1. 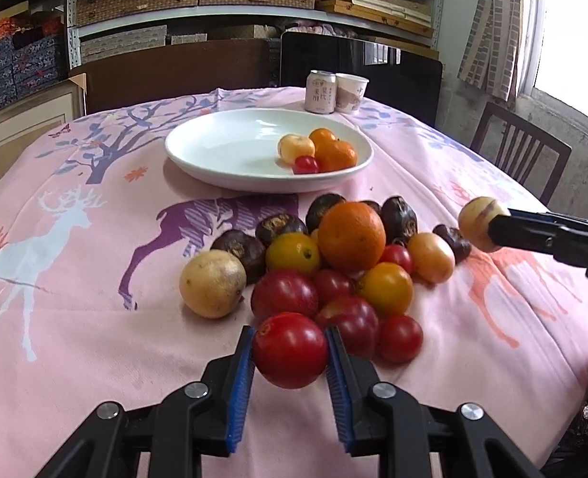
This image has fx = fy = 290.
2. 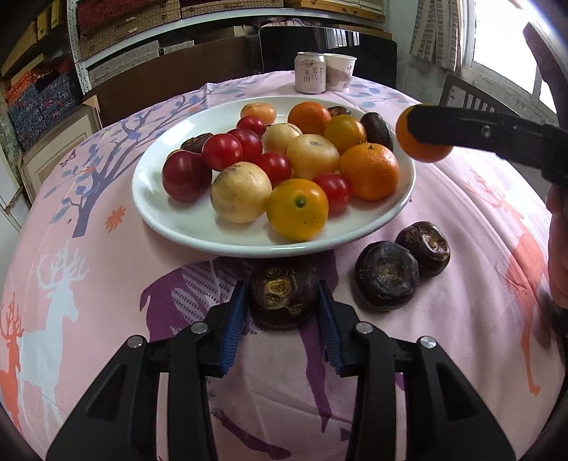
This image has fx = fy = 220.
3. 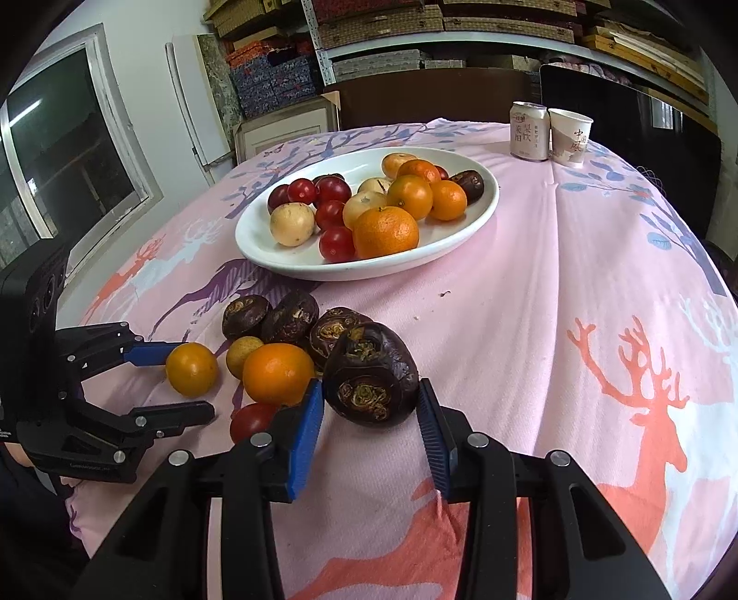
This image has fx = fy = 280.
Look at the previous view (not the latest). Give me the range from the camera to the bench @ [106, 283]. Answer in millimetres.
130
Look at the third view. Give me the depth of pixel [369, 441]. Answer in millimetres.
129
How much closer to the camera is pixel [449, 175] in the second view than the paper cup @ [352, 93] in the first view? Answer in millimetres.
377
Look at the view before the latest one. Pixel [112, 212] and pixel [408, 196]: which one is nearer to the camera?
pixel [408, 196]
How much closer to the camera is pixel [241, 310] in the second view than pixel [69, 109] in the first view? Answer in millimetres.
763
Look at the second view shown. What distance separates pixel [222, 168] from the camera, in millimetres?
141
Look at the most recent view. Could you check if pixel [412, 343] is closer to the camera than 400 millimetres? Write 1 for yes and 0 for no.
1
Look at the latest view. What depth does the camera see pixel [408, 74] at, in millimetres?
848
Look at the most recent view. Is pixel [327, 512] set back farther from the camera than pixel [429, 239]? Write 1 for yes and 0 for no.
0
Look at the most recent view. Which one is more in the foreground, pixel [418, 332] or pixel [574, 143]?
pixel [418, 332]
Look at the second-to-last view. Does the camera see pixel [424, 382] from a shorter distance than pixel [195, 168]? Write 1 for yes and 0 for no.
1
